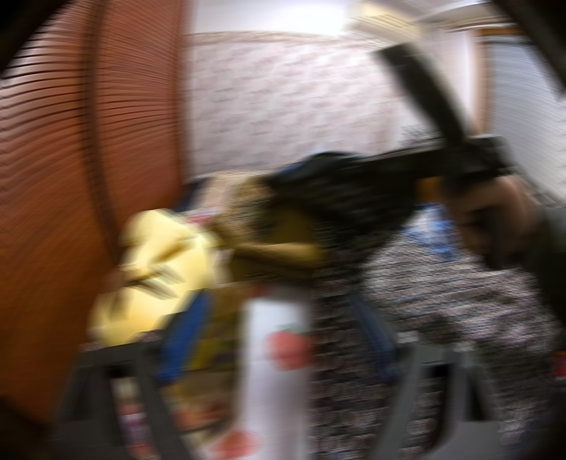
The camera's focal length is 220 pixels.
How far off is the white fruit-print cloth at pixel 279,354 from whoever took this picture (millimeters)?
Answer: 170
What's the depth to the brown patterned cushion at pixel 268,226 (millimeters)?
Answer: 274
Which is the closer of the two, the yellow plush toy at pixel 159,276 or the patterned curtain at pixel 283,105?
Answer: yellow plush toy
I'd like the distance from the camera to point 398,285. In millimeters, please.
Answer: 238
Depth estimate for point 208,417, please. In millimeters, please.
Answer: 276
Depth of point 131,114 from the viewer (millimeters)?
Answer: 569
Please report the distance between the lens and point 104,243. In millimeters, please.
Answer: 542
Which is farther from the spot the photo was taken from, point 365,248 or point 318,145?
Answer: point 318,145
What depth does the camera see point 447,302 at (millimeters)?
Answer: 204
